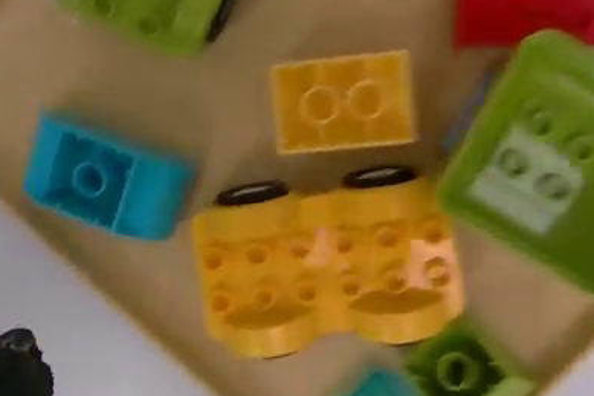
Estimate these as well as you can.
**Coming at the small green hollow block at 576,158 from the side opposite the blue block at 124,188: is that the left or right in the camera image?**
right

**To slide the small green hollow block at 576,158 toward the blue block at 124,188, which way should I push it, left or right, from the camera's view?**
left

